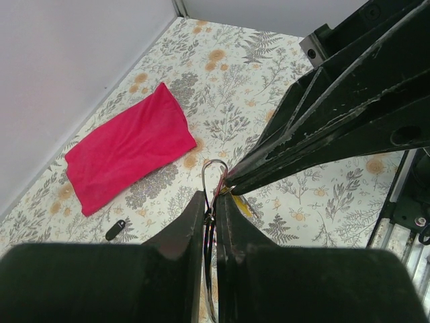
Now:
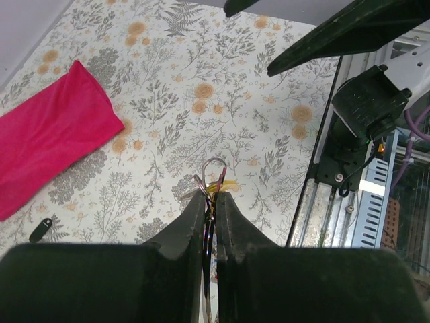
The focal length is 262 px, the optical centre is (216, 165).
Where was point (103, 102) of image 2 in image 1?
[180, 121]
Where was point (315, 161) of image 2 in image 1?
[391, 200]
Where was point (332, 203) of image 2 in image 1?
[410, 249]
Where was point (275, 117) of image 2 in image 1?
hidden
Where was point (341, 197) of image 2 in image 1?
[422, 244]
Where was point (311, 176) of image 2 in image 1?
[385, 215]
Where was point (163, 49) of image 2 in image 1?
[239, 75]
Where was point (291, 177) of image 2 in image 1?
[362, 213]
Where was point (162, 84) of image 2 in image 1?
[235, 107]
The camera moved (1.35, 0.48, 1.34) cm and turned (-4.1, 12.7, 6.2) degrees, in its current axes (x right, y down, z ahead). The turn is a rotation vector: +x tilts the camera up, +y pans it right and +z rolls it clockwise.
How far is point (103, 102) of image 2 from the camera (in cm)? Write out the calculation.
In image 1: (180, 121)
Lens distortion: small
Corrected for the turn = (180, 121) rotated by (4.1, -12.7, -6.2) degrees = (111, 106)
Disparity in x = 111 - 103 = 8 px, too small to triangulate
Depth ≈ 53.9 cm
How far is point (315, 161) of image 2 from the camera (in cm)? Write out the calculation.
In image 1: (391, 200)
Lens distortion: small
Corrected for the turn = (391, 200) rotated by (4.1, -12.7, -6.2) degrees = (318, 164)
Disparity in x = 318 - 315 = 3 px, too small to triangulate
Depth ≈ 46.3 cm
